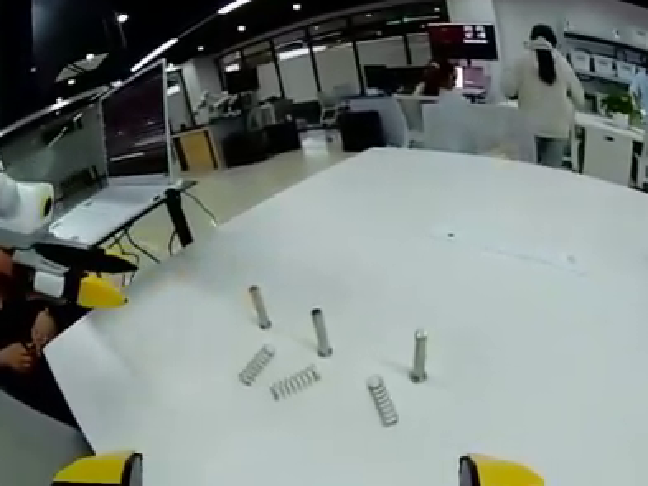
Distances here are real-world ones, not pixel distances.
Q1. Let me check the distance from the spot at 493,312 to the spot at 455,168.
A1. 64.6 centimetres.

Q2. Which has the larger depth value, the spot at 376,473 or the spot at 391,55?
A2. The spot at 391,55.

Q3. Quick one: depth of the spot at 160,160?
A3. 59.4 centimetres.

Q4. Which one is less deep in the scene, the spot at 139,206 or the spot at 455,168?
A4. The spot at 139,206.

